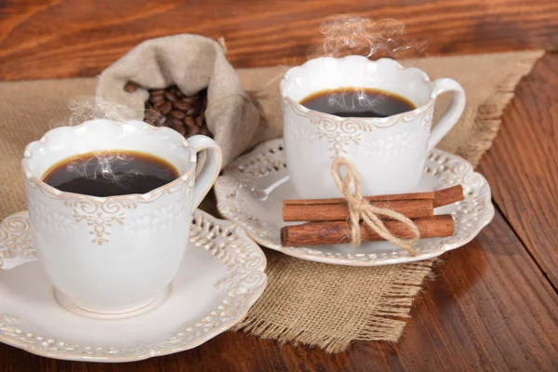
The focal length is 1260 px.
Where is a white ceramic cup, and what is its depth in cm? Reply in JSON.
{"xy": [114, 226], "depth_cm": 59.2}
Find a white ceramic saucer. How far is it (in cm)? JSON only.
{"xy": [273, 186], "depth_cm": 75.2}
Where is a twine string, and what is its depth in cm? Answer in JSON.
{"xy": [369, 209], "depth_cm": 67.0}
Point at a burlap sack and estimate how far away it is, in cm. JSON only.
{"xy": [191, 79], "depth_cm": 77.4}
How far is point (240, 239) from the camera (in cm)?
67.2
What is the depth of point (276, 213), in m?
0.72
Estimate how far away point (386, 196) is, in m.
0.69
